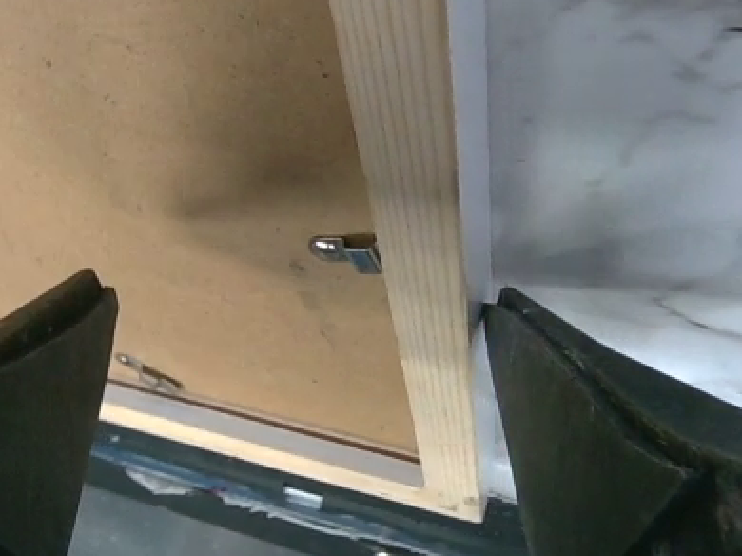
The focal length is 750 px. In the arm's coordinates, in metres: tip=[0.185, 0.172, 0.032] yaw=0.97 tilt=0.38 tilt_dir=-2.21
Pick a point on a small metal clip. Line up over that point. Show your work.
Small metal clip: pixel (333, 248)
Going straight down, the gripper lands at: (320, 254)
Offset right in the image ≈ 0.003 m
Offset up in the image ≈ 0.002 m
Image right, in the arm's axes = (cos(yaw), sin(yaw)) = (cos(0.97), sin(0.97)) = (0.565, 0.825)
Image up, in the arm's axes = (-sin(yaw), cos(yaw)) = (-0.825, 0.565)
Move = offset right × image right + offset up × image up = 0.003 × (0.565, 0.825) + 0.002 × (-0.825, 0.565) = (0.000, 0.004) m
Target = tip + move = (0.185, 0.172) + (0.000, 0.004) = (0.185, 0.176) m
Length of the move = √(0.000² + 0.004²) = 0.004 m
Lined up to begin with (within 0.02 m)? 0.004 < 0.02, so yes
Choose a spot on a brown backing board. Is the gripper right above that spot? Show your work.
Brown backing board: pixel (21, 27)
Going straight down, the gripper lands at: (320, 254)
Offset right in the image ≈ -0.060 m
Offset up in the image ≈ 0.043 m
Image right, in the arm's axes = (cos(yaw), sin(yaw)) = (cos(0.97), sin(0.97)) = (0.565, 0.825)
Image up, in the arm's axes = (-sin(yaw), cos(yaw)) = (-0.825, 0.565)
Move = offset right × image right + offset up × image up = -0.060 × (0.565, 0.825) + 0.043 × (-0.825, 0.565) = (-0.069, -0.025) m
Target = tip + move = (0.185, 0.172) + (-0.069, -0.025) = (0.116, 0.147) m
Length of the move = √((-0.069)² + (-0.025)²) = 0.073 m
Lined up (within 0.02 m)? 0.073 ≥ 0.02, so no
